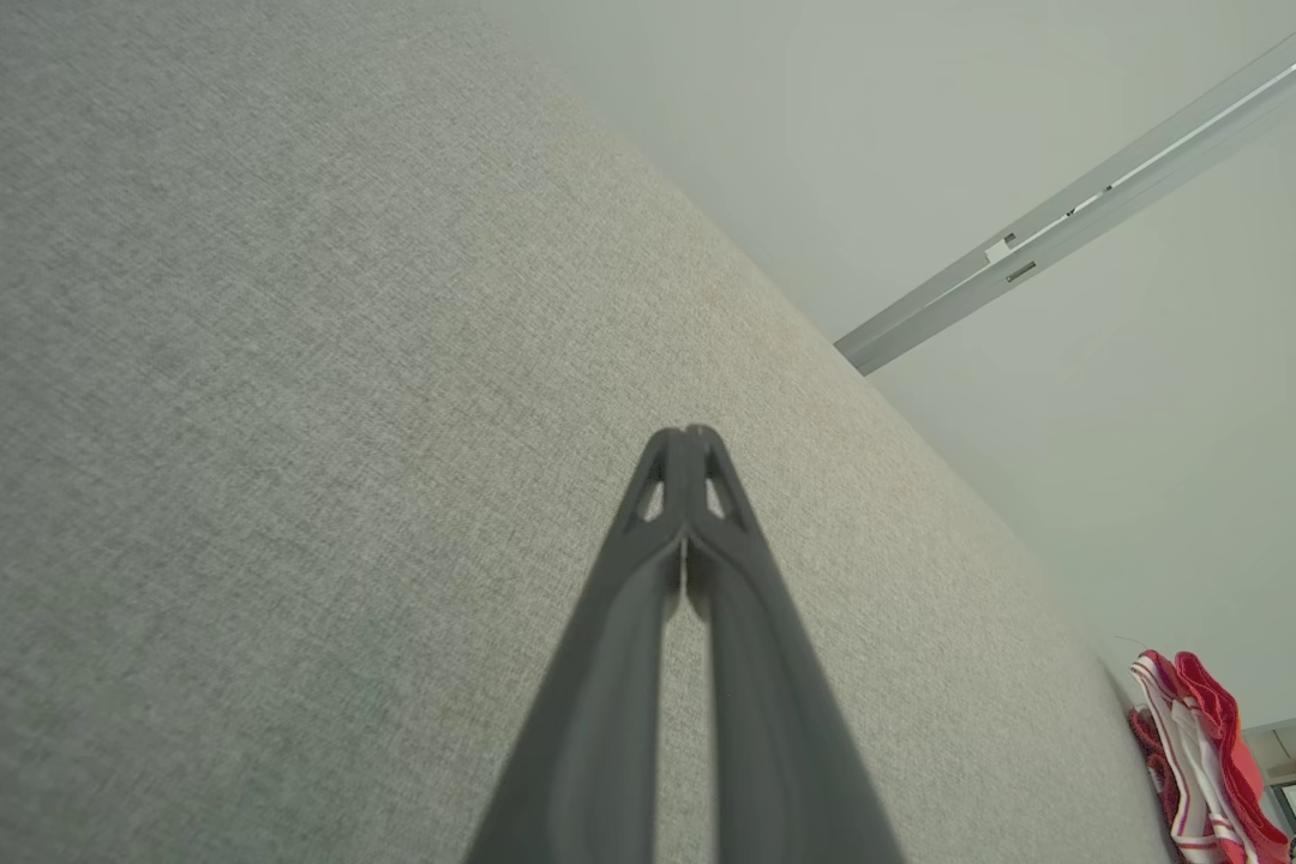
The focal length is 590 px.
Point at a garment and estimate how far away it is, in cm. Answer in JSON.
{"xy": [1199, 762], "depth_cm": 44.1}
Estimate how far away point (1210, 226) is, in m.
0.633
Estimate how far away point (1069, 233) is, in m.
0.672
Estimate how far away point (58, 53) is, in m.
0.155
